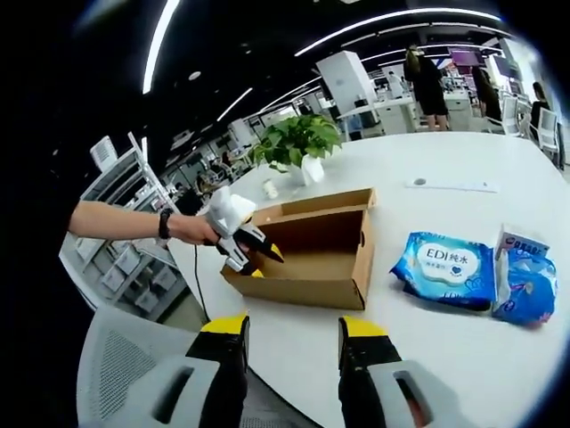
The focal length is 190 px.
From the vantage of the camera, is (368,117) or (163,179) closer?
(368,117)

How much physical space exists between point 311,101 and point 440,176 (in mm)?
6091

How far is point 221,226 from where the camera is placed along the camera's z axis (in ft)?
1.018

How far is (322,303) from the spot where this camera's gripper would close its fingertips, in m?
0.186

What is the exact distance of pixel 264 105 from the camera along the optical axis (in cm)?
505.6

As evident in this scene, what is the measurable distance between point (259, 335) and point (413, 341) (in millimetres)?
268

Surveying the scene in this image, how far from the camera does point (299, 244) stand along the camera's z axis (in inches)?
17.94

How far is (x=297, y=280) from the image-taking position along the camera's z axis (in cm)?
27.2

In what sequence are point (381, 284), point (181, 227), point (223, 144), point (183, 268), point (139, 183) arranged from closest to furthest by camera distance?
1. point (381, 284)
2. point (181, 227)
3. point (183, 268)
4. point (139, 183)
5. point (223, 144)

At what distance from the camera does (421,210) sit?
0.367m

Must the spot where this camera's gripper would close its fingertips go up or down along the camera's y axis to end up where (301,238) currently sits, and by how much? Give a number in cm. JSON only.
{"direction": "up", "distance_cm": 3.4}

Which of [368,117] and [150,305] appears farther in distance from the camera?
[368,117]

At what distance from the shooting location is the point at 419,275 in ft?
0.756

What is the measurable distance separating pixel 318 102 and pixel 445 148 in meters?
5.765

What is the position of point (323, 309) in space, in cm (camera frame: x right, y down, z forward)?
(5.4, 14.0, 30.5)

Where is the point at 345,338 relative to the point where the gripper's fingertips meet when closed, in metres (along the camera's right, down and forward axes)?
(0.013, -0.004, -0.052)

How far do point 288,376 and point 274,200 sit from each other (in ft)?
2.308

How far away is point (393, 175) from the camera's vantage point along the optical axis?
54.4cm

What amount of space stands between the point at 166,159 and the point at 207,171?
1.472m

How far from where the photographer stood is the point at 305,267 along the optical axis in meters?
0.409

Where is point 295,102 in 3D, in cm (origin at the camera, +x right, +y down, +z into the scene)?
(8.1, -413.3, 509.5)

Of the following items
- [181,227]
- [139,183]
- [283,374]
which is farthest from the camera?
[139,183]

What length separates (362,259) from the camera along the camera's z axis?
10.29 inches

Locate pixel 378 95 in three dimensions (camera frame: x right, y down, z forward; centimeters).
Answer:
(230.0, -360.5, 374.4)

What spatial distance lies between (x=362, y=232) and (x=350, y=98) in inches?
217.12

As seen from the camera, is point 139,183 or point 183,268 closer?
point 183,268

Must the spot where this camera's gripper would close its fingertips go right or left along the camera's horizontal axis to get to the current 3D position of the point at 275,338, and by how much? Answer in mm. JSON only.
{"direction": "left", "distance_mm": 42}
